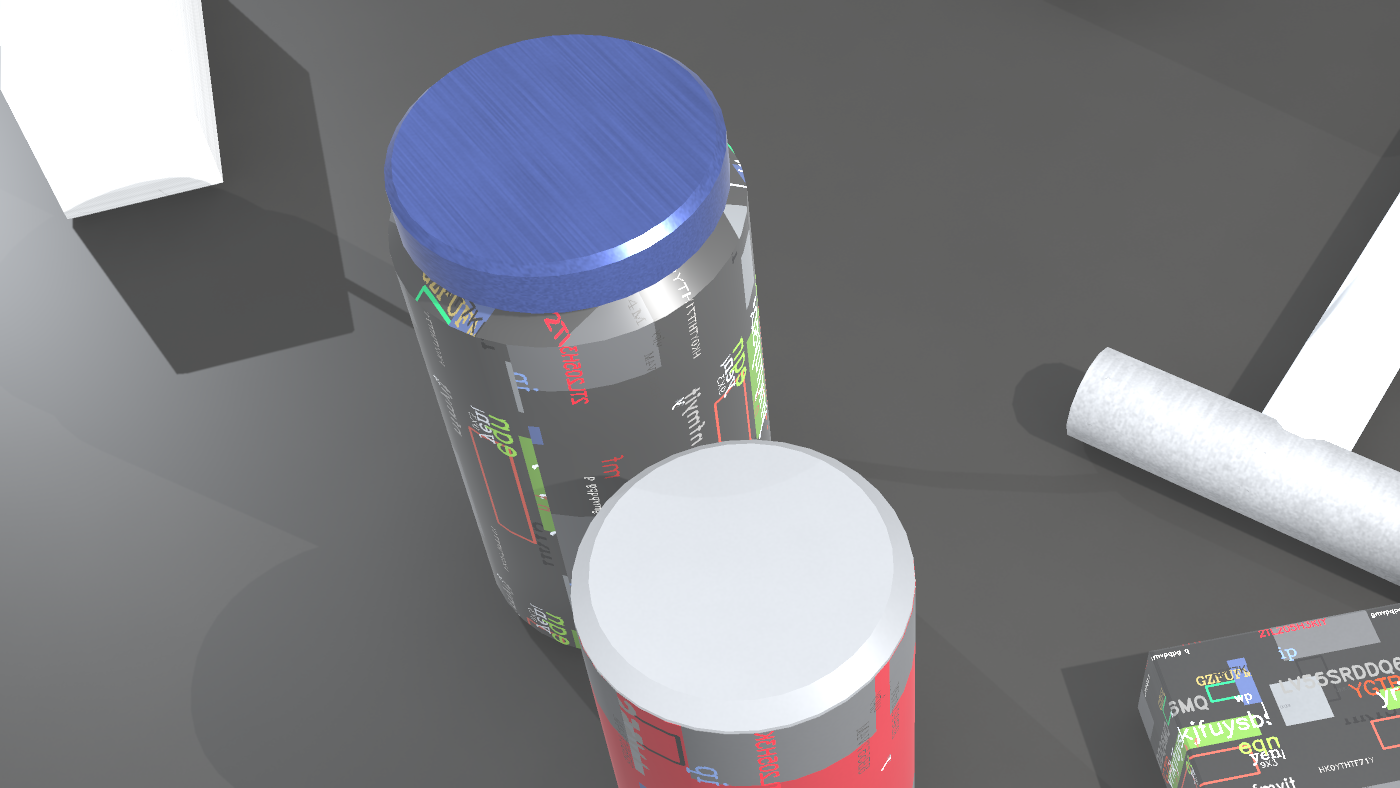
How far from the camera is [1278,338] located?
1.716 ft

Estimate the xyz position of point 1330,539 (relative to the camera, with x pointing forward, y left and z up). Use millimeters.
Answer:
(462, -160, -37)

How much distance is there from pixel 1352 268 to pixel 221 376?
0.33 metres

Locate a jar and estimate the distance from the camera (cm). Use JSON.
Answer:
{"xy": [573, 287], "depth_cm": 36.5}

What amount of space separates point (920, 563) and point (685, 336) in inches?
5.17

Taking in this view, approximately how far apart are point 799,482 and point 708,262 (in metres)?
0.06

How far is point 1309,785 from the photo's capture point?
40.6cm

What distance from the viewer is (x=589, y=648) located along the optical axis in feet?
1.12

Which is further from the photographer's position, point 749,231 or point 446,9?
point 446,9

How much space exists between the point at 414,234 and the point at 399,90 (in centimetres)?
26.6

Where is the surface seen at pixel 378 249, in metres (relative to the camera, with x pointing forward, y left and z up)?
(0.577, 0.102, 0.046)

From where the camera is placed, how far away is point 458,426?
16.44 inches

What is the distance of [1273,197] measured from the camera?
21.94 inches

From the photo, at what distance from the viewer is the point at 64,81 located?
55.6 cm

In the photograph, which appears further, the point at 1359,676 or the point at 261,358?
the point at 261,358

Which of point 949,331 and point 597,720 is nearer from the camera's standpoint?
point 597,720

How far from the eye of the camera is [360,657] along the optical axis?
483mm

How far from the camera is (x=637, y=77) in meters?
0.39
